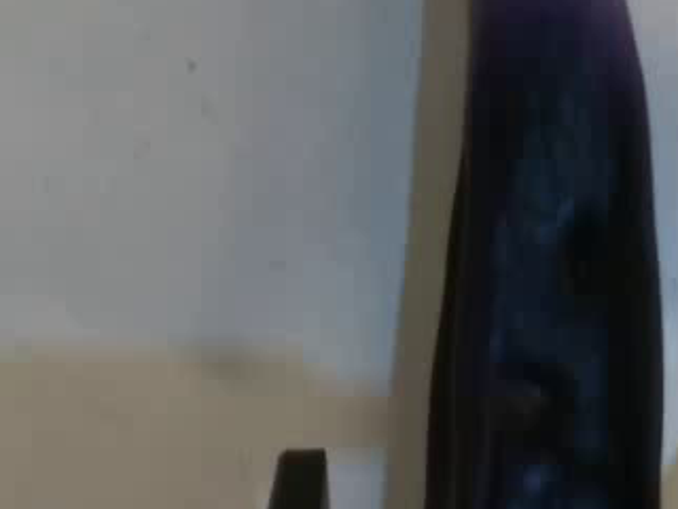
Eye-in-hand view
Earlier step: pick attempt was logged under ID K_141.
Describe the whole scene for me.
A long, shiny, dark purple-black object, probably an eggplant, runs down the right side of the frame. The background is pale grey with a tan area at the lower left and a tan strip alongside the dark object. A small black piece pokes in at the bottom edge, and the whole image is blurry.

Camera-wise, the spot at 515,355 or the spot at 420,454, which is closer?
spot at 515,355

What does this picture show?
A blurry close-up of a long, dark, glossy object that looks like an eggplant, against a pale grey and tan background.

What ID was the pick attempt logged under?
It was logged under K_141.

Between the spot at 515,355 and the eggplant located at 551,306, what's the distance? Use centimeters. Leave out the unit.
1

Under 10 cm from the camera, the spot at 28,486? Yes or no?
No

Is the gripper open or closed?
Can't tell from this view, only a small black piece that might be a fingertip shows at the bottom edge.

